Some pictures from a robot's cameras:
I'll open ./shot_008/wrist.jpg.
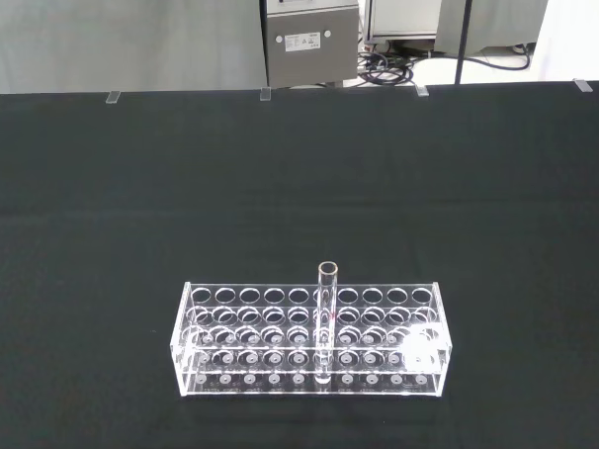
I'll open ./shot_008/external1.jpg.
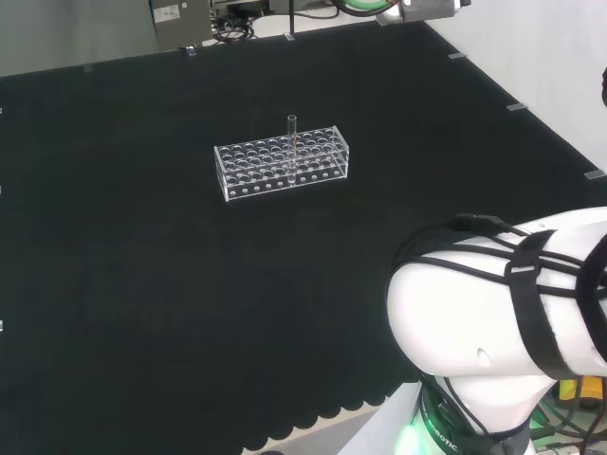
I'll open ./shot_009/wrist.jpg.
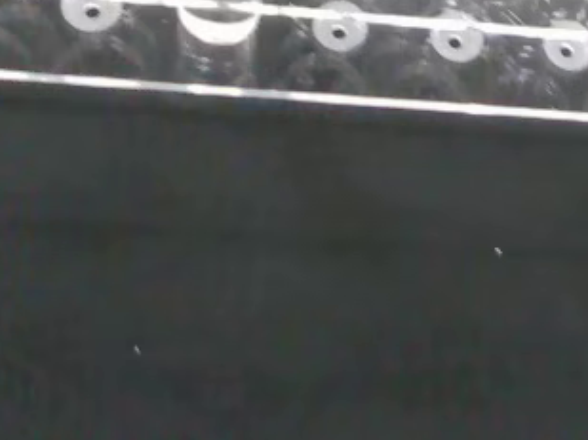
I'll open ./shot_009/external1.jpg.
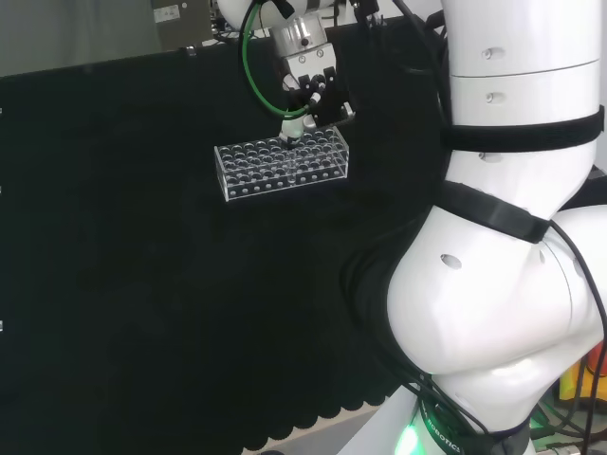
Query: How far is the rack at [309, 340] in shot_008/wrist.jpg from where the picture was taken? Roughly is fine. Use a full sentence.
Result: The camera is separated from the rack at [309, 340] in shot_008/wrist.jpg by 0.56 m.
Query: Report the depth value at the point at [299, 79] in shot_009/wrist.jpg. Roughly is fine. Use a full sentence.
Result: From where the picture was taken, the point at [299, 79] in shot_009/wrist.jpg is about 0.23 m away.
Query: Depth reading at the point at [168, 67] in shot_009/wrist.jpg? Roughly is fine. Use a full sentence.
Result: The camera depth at the point at [168, 67] in shot_009/wrist.jpg is 0.23 m.
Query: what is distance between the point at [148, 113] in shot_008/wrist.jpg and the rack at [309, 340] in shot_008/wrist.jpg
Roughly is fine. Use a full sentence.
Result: From the point at [148, 113] in shot_008/wrist.jpg to the rack at [309, 340] in shot_008/wrist.jpg it is 0.60 m.
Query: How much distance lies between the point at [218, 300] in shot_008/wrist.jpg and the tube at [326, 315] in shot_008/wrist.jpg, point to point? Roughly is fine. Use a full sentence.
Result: The straight-line distance between the point at [218, 300] in shot_008/wrist.jpg and the tube at [326, 315] in shot_008/wrist.jpg is 0.12 m.
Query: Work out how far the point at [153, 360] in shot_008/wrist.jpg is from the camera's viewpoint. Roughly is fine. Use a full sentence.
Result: The point at [153, 360] in shot_008/wrist.jpg lies at roughly 0.62 m from the camera.
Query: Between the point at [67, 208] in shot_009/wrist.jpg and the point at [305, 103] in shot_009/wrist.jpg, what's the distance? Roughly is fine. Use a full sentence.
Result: The 3D distance between the point at [67, 208] in shot_009/wrist.jpg and the point at [305, 103] in shot_009/wrist.jpg comes to 0.05 m.
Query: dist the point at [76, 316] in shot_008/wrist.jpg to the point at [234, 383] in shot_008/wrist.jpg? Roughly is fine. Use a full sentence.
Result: distance from the point at [76, 316] in shot_008/wrist.jpg to the point at [234, 383] in shot_008/wrist.jpg is roughly 0.20 m
